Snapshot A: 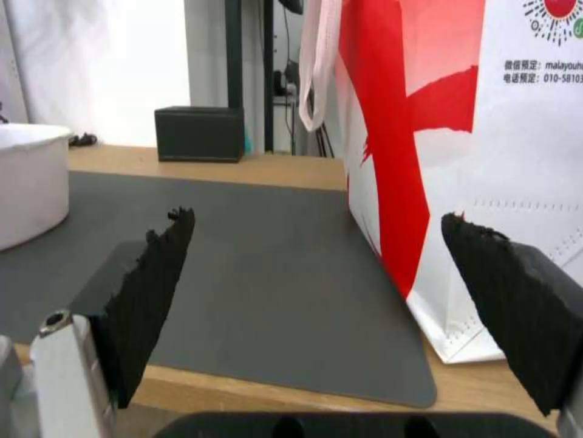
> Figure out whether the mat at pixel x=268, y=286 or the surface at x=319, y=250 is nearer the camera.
the mat at pixel x=268, y=286
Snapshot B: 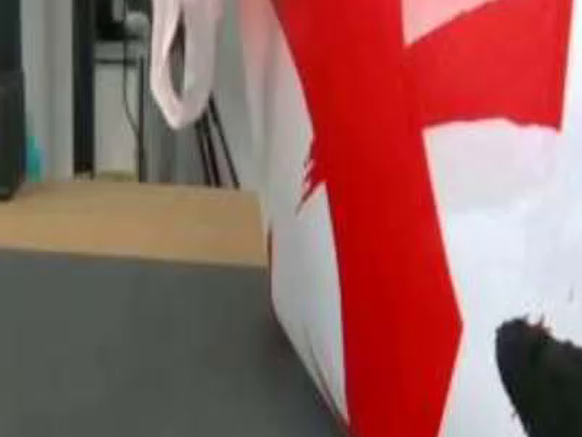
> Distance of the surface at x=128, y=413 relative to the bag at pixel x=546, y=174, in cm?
21.4 centimetres
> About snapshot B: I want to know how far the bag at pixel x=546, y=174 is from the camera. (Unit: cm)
22.0 centimetres
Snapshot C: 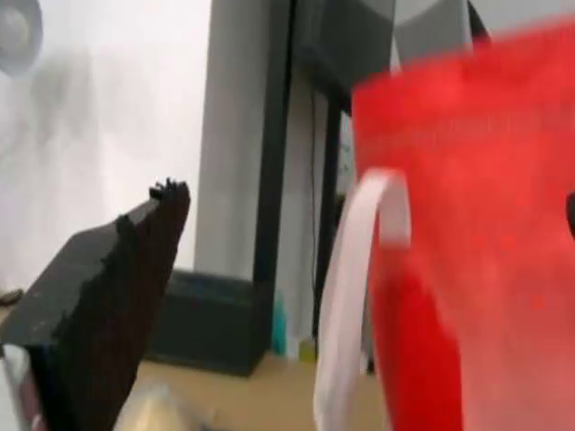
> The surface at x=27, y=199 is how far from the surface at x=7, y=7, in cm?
33.1 centimetres
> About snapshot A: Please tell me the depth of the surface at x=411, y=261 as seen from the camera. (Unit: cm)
23.5 centimetres
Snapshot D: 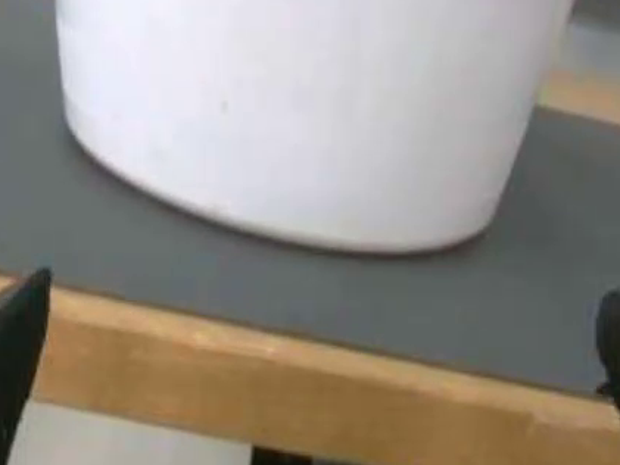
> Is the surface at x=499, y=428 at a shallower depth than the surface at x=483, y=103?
yep
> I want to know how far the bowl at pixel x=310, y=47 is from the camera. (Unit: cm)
22.7 centimetres
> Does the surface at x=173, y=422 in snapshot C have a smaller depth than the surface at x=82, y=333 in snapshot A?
nope
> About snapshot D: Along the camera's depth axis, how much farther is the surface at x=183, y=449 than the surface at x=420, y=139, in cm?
78.0 centimetres
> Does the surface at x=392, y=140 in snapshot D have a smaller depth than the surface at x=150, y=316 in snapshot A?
nope
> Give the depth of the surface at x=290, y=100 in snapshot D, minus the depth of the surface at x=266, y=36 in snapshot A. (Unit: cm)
-115.9 centimetres
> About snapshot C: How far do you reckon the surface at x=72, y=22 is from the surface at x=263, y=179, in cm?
45.5 centimetres
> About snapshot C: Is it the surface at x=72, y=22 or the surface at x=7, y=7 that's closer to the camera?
the surface at x=7, y=7
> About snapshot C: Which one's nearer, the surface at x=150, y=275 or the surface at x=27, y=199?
the surface at x=150, y=275
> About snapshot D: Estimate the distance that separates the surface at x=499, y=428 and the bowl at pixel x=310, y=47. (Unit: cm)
10.3 centimetres
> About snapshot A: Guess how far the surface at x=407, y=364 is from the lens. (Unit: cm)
21.8 centimetres
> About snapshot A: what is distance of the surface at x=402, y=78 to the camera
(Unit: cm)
21.4 centimetres
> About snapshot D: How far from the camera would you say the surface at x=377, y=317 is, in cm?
23.0 centimetres
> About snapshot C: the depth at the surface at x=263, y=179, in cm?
96.4 centimetres
